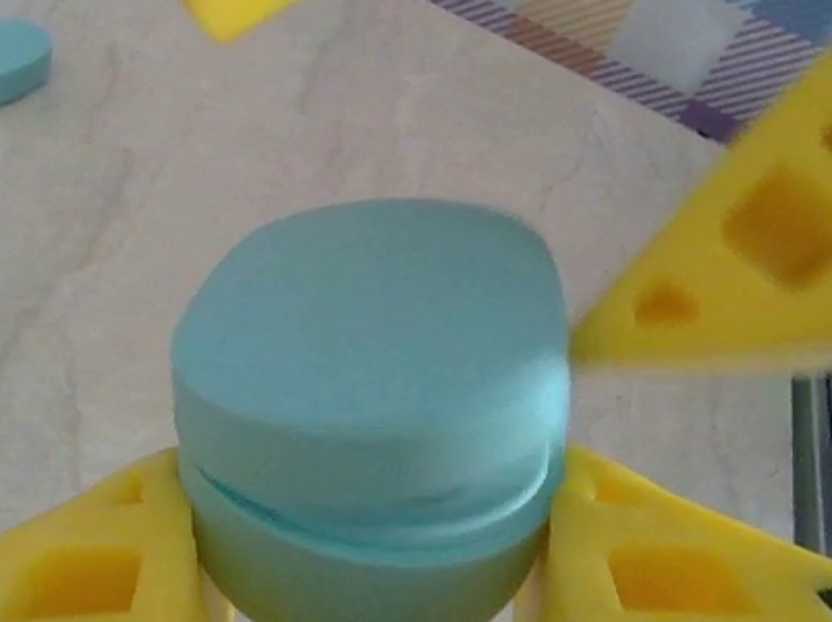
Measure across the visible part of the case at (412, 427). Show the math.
Actual size ≈ 3.5 cm
Edges: (180, 437), (568, 422)
Size in the image = √((568 − 180)² + (437 − 422)²) = 388 px
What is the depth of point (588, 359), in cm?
9.0
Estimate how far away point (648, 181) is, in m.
0.58
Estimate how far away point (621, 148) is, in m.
0.60
